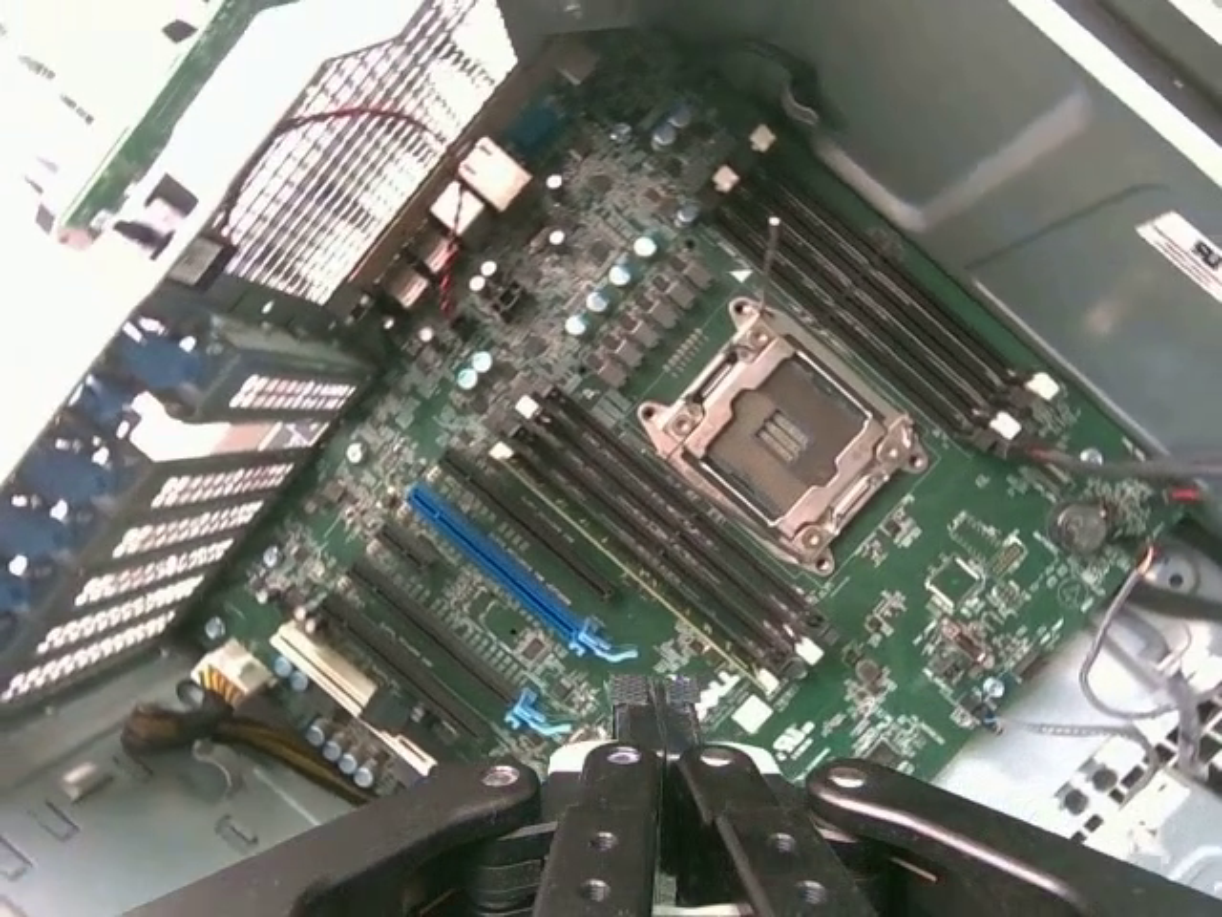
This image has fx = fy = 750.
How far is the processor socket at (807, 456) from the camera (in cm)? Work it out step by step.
Actual size ≈ 8.5 cm
Edges: (705, 368), (864, 505)
Size in the image = √((864 − 705)² + (505 − 368)²) = 210 px
Depth = focal length × actual size / size in the image = 750 × 8.5 / 210 = 30.4 cm
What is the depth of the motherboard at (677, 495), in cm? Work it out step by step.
Actual size ≈ 29.3 cm
Edges: (424, 769), (910, 245)
Size in the image = √((910 − 424)² + (769 − 245)²) = 715 px
Depth = focal length × actual size / size in the image = 750 × 29.3 / 715 = 30.7 cm
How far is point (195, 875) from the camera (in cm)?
24.7
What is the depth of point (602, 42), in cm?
28.7
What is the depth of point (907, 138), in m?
0.253
